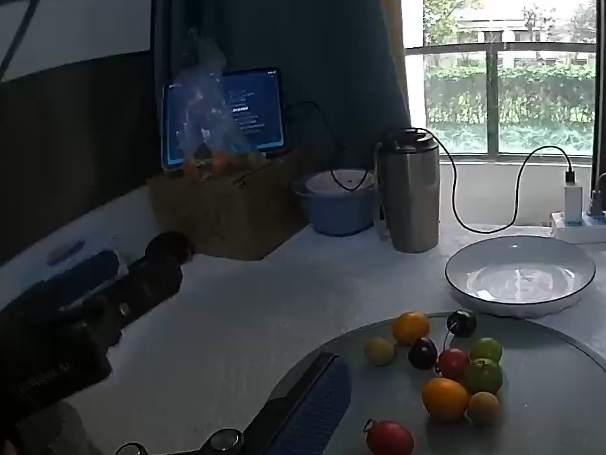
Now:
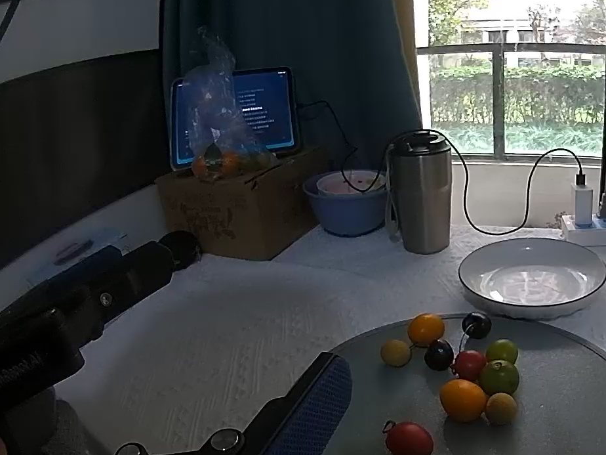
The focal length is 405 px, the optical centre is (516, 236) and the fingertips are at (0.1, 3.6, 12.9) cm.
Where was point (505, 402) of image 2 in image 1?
[487, 401]
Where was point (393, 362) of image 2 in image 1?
[377, 361]
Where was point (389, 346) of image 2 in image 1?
[373, 345]
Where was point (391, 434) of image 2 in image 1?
[371, 433]
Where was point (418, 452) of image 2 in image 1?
[398, 450]
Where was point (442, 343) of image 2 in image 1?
[426, 342]
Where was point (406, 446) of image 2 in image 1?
[386, 445]
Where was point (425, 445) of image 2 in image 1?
[405, 444]
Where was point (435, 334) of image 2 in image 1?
[420, 332]
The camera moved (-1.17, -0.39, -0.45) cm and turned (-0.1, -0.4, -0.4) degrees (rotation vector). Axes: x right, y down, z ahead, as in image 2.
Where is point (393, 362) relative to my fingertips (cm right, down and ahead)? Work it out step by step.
In image 1: (377, 361)
Lens distortion: too large to triangulate
Depth ≈ 34.5 cm
Right of the camera ≈ -11.2 cm
Down from the camera ≈ 11.5 cm
From the fingertips = (right, down, depth) - fingertips = (-11.2, 11.5, 34.5) - (0.1, 3.6, 12.9) = (-11.3, 7.9, 21.6) cm
Between the fingers? no
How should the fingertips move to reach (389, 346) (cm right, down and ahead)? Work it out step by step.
In image 1: (373, 345)
Lens distortion: too large to triangulate
Depth ≈ 34.7 cm
Right of the camera ≈ -11.6 cm
Down from the camera ≈ 10.1 cm
From the fingertips = (right, down, depth) - fingertips = (-11.6, 10.1, 34.7) - (0.1, 3.6, 12.9) = (-11.7, 6.5, 21.8) cm
Between the fingers? no
